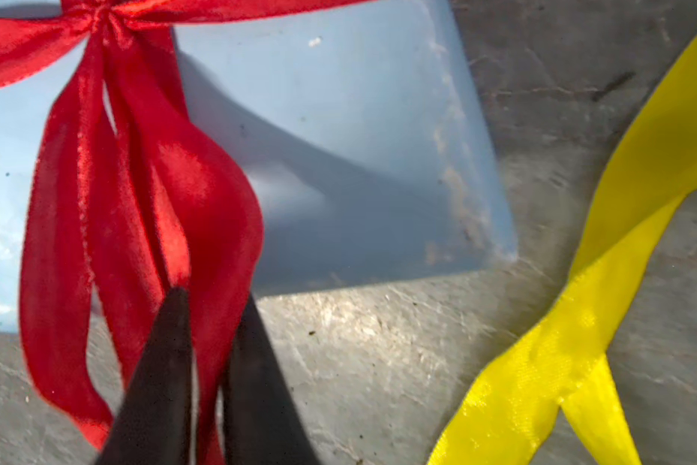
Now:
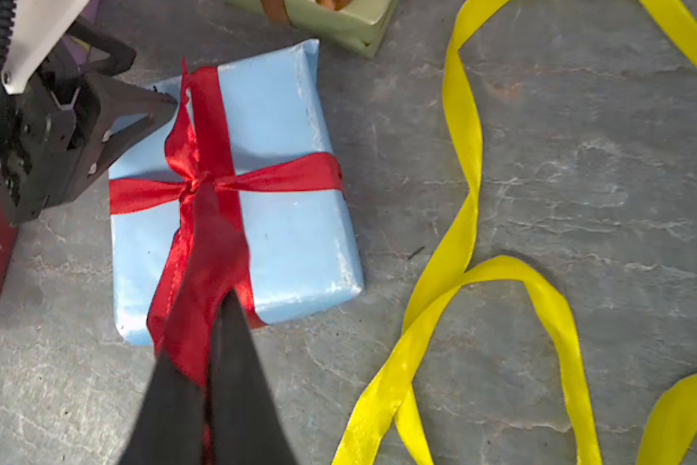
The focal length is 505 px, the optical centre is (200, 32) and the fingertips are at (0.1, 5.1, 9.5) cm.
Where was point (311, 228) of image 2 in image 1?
[361, 99]
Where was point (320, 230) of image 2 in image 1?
[388, 103]
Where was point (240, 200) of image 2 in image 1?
[180, 49]
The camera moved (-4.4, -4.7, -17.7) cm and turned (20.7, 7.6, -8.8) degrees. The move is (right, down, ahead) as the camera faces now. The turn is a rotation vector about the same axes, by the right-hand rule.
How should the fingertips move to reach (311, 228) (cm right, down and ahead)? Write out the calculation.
Match in image 1: (361, 99)
Lens distortion: small, but non-square pixels can throw off triangulation
Depth ≈ 26.2 cm
Right of the camera ≈ 5.7 cm
Down from the camera ≈ 9.5 cm
From the fingertips = (right, down, depth) - fingertips = (5.7, 9.5, 26.2) - (0.1, 5.1, 9.5) = (5.6, 4.4, 16.7) cm
Is that point where the fingertips would close? no
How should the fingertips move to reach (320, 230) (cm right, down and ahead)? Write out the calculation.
Match in image 1: (388, 103)
Lens distortion: small, but non-square pixels can throw off triangulation
Depth ≈ 26.0 cm
Right of the camera ≈ 6.2 cm
Down from the camera ≈ 9.5 cm
From the fingertips = (right, down, depth) - fingertips = (6.2, 9.5, 26.0) - (0.1, 5.1, 9.5) = (6.1, 4.4, 16.5) cm
Is that point where the fingertips would close? no
